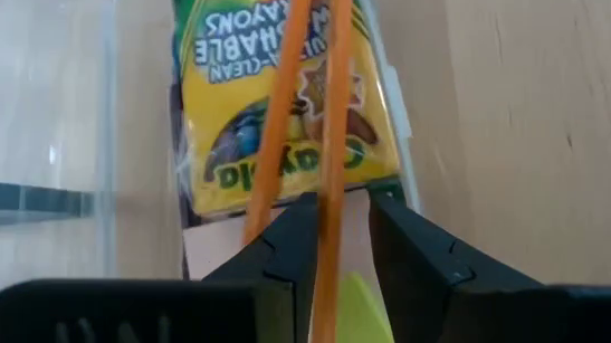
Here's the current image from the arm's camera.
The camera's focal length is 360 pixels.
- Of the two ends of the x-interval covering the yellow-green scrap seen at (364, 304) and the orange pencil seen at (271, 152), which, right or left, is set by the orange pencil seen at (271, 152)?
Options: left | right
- left
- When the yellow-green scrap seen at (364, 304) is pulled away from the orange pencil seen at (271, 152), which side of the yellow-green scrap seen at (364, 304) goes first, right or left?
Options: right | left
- right
